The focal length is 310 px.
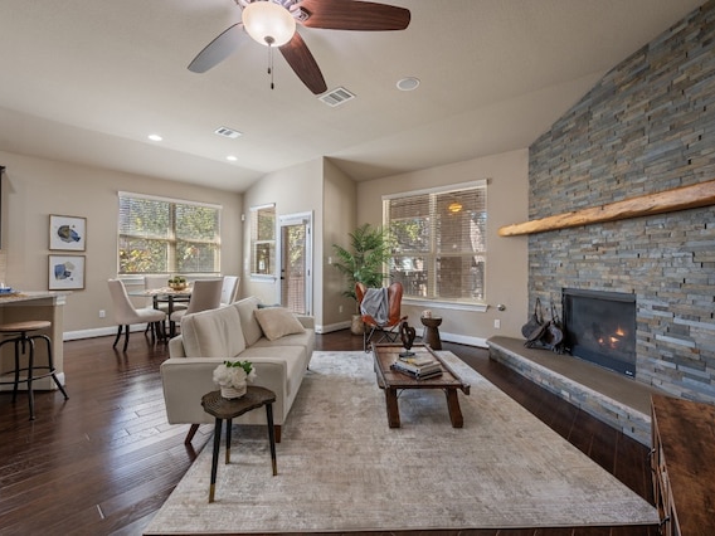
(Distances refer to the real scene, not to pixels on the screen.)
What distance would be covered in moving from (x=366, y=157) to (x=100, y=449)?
480 centimetres

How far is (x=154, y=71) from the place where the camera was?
9.62 feet

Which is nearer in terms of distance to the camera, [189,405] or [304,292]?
[189,405]

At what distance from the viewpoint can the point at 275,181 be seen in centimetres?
621

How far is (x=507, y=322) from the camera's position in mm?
4557

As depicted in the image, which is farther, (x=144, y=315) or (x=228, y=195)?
(x=228, y=195)

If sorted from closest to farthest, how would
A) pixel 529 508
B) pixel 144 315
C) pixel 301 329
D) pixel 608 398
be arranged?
pixel 529 508 < pixel 608 398 < pixel 301 329 < pixel 144 315

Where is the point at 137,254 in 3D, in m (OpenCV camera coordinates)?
(-4.03, -0.24, 5.60)

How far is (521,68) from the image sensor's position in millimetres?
2965

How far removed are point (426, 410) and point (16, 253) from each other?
19.5 feet

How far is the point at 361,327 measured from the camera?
214 inches

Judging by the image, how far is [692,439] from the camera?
130cm

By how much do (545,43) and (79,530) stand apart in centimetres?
438

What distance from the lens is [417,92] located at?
3.39 m

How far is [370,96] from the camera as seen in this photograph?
11.4ft

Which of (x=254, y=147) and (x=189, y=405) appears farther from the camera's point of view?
(x=254, y=147)

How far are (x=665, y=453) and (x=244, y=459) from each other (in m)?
2.07

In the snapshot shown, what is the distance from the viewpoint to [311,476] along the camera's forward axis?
70.3 inches

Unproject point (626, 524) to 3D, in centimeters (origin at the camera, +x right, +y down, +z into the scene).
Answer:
(127, 122, 151)

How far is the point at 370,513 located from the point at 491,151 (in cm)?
466

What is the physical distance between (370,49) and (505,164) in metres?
2.82

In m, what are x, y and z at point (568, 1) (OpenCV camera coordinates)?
(1.49, -1.89, 2.24)

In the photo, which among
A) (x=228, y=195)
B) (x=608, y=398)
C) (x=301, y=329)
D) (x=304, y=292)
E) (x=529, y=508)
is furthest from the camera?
(x=228, y=195)
